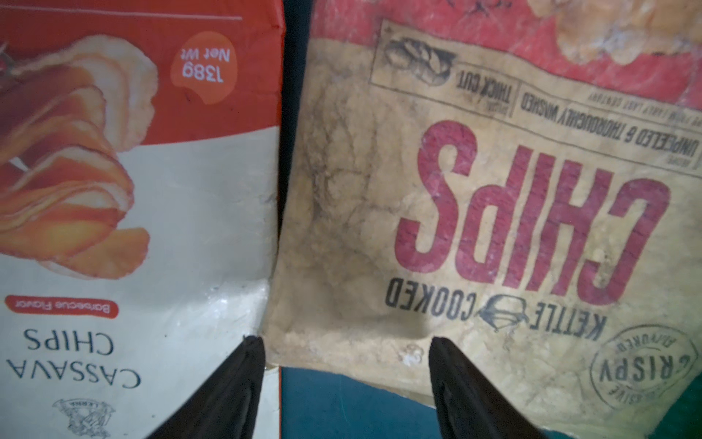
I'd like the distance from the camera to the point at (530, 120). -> 8.9 cm
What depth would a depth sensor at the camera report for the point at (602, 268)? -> 10.4 cm
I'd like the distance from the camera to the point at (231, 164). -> 10.0 cm
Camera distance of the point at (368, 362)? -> 11.1 cm
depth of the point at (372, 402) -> 13.6 cm
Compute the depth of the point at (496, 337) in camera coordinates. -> 10.8 cm
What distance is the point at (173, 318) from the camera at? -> 11.2 cm
